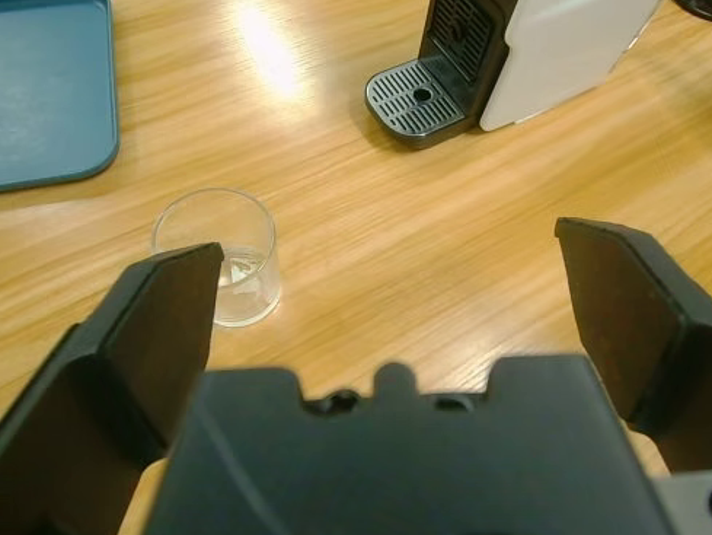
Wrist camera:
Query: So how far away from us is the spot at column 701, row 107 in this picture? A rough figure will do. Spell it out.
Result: forty-eight centimetres
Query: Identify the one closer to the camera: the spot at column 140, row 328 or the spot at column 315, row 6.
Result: the spot at column 140, row 328
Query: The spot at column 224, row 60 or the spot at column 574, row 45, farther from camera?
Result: the spot at column 224, row 60
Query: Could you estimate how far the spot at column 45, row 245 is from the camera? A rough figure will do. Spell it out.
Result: thirty-five centimetres
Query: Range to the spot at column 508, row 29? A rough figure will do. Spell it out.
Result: thirty-two centimetres
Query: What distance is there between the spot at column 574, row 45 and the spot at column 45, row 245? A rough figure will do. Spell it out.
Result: forty-seven centimetres
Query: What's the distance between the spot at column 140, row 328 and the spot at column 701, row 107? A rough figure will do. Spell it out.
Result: sixty-two centimetres
